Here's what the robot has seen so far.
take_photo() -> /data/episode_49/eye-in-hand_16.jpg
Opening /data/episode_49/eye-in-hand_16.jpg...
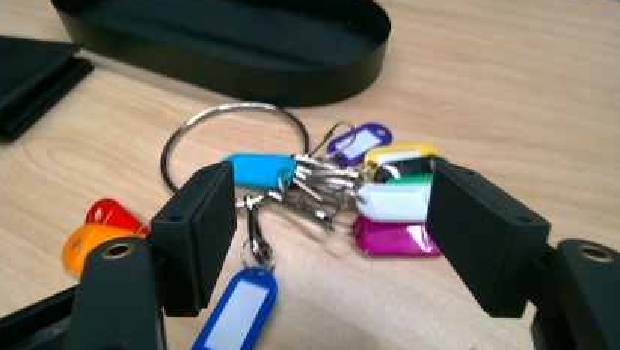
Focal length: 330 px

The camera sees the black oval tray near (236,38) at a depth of 286 millimeters.
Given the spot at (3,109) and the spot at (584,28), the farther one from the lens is the spot at (584,28).
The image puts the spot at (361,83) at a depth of 232 millimeters.
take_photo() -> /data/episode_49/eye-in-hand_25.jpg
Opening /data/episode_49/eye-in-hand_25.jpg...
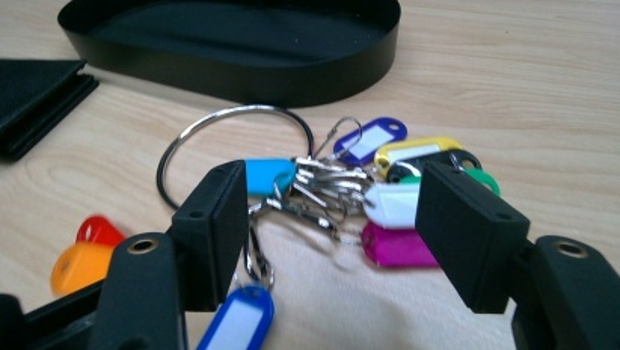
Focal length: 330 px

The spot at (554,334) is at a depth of 55 millimeters.
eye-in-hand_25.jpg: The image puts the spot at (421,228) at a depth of 100 millimeters.
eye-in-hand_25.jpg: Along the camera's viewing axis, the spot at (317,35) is 273 millimeters out.
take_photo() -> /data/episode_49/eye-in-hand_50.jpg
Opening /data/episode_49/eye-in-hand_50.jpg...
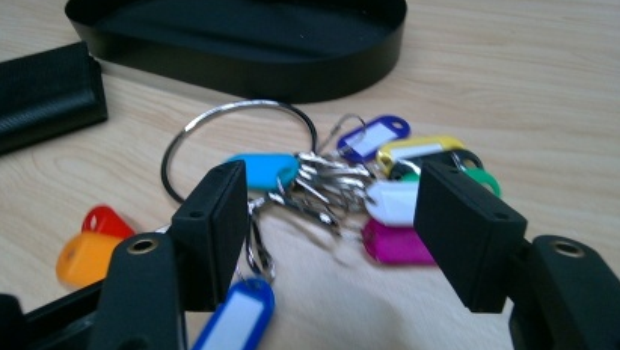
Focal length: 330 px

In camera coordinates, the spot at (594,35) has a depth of 250 millimeters.
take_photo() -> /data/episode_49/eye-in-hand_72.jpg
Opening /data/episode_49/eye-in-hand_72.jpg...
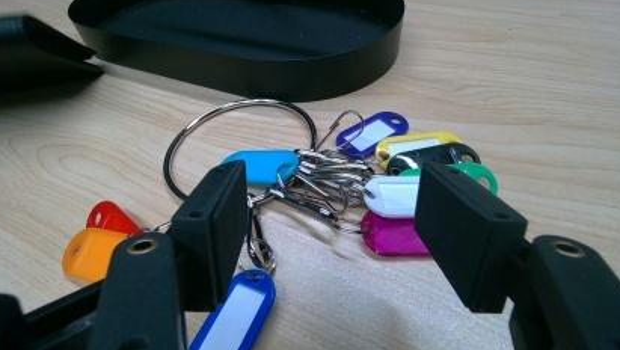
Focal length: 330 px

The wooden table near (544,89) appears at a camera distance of 207 millimeters.
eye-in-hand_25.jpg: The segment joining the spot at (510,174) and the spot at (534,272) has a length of 112 millimeters.
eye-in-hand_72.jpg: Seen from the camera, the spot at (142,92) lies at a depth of 232 millimeters.
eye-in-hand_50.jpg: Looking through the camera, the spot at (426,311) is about 120 millimeters away.
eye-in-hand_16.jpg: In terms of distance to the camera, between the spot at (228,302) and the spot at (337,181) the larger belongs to the spot at (337,181).
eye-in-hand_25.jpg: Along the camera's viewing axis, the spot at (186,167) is 178 millimeters out.
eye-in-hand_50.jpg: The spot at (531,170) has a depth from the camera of 164 millimeters.
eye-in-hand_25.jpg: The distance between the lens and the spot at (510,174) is 161 millimeters.
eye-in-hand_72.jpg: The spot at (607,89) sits 203 millimeters from the camera.
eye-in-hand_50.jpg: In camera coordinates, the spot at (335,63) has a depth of 191 millimeters.
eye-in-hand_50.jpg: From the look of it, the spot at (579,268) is 61 millimeters from the camera.
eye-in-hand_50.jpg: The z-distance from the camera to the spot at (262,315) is 114 millimeters.
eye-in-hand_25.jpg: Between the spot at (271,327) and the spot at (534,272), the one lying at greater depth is the spot at (271,327).
